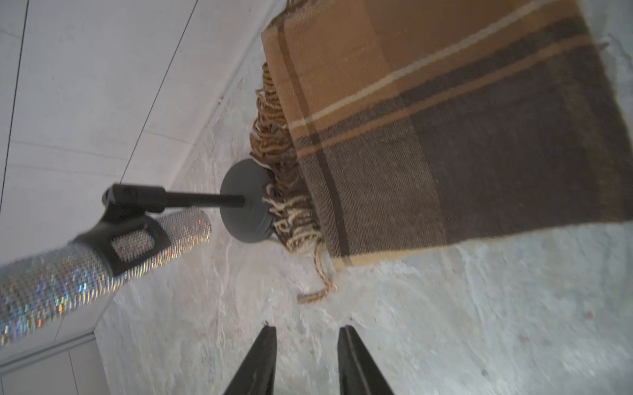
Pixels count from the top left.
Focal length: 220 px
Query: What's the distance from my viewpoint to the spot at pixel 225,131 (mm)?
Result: Approx. 375 mm.
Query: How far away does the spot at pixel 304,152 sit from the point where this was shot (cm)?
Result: Approx. 24.6 cm.
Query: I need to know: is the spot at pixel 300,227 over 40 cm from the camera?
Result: No.
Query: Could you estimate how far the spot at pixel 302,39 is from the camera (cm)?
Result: Approx. 24.3 cm.
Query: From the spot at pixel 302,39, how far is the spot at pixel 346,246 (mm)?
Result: Approx. 214 mm.
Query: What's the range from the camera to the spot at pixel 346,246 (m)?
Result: Approx. 0.229 m.
